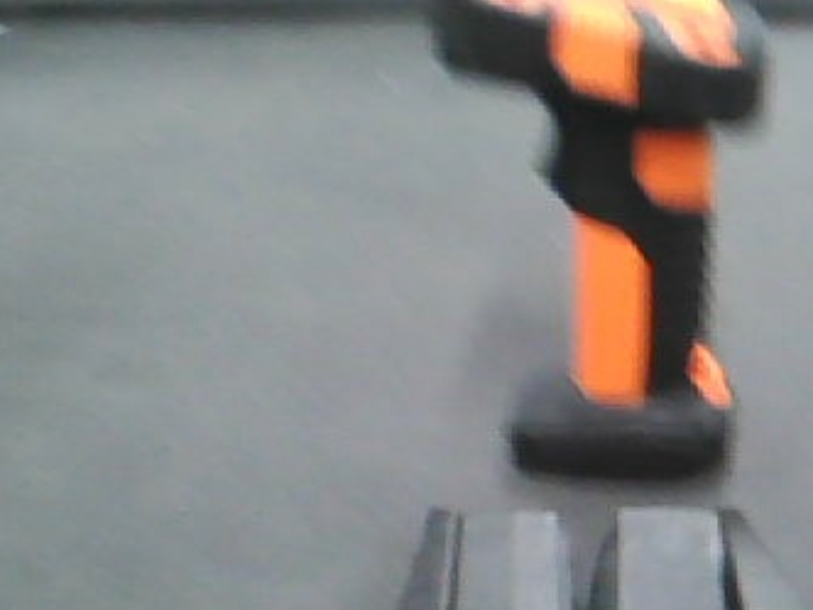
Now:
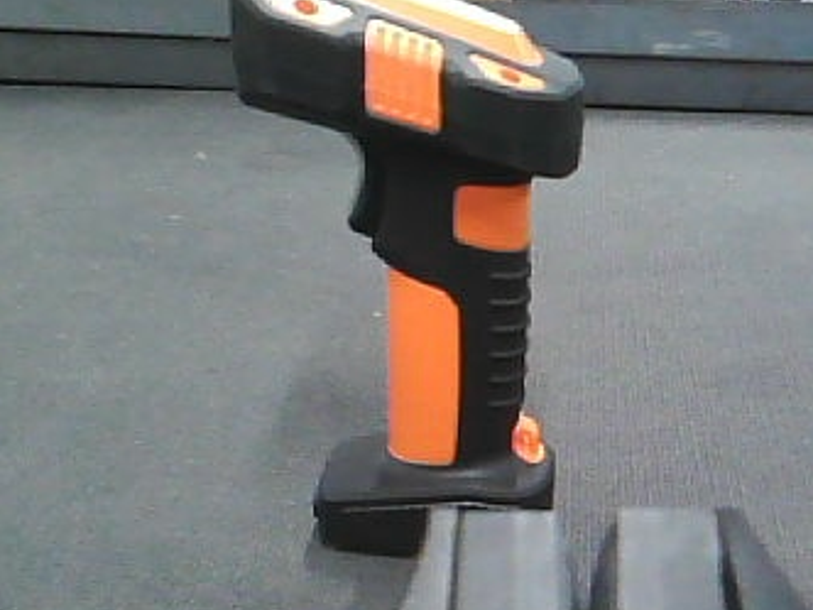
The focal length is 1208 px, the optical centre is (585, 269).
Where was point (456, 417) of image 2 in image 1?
[642, 354]
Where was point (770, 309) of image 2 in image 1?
out of view
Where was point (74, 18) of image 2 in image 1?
out of view
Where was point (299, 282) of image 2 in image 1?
[484, 211]
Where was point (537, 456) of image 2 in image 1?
[717, 390]
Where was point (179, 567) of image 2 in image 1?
[386, 487]
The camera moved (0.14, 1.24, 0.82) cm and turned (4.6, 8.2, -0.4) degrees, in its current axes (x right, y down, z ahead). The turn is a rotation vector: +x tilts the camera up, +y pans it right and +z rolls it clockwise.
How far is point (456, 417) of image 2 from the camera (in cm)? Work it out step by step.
Match in image 1: (642, 354)
Lens distortion: small
Corrected for the turn = (642, 354) rotated by (-4.6, -8.2, 0.4) degrees = (467, 453)
Parallax in y = 453 - 417 = 36 px
Pixels from centre = 453 - 269 = 184 px
Depth = (focal length * move down - pixels from centre * move ahead) / parallax = (1208 * 1.24 - 184 * 0.82) / 36 = (1497.92 - 150.88) / 36 = 1347.04 / 36 = 37.4 cm
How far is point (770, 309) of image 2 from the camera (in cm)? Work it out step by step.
Match in image 1: out of view, so can't triangulate
Depth ≈ 58.4 cm
